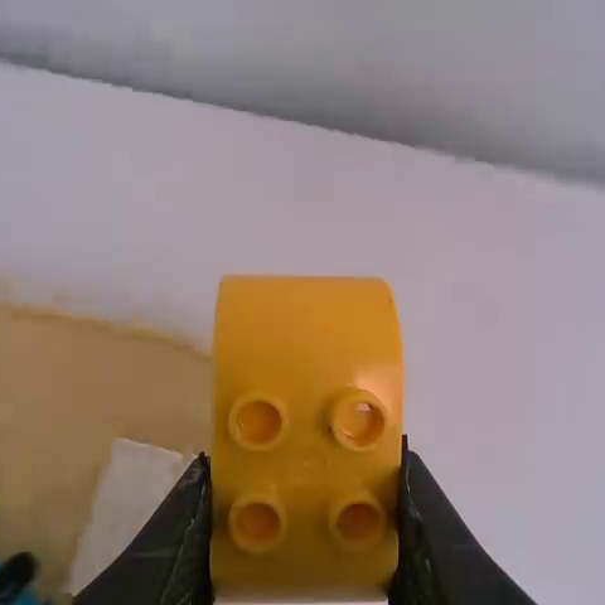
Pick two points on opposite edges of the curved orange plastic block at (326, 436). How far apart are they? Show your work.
True size ~ 3.1 cm
Opposite edges: (213, 436), (401, 436)
Apparent size = 401 - 213 = 188 px
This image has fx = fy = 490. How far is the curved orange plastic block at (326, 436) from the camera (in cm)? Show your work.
Depth = focal length * true size / apparent size = 490 * 3.1 / 188 = 8.1 cm
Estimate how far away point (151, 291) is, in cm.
26.5
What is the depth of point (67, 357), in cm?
24.7
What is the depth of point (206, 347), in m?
0.25
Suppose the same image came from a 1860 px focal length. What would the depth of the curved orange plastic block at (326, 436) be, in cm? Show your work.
Depth = focal length * true size / apparent size = 1860 * 3.1 / 188 = 30.7 cm
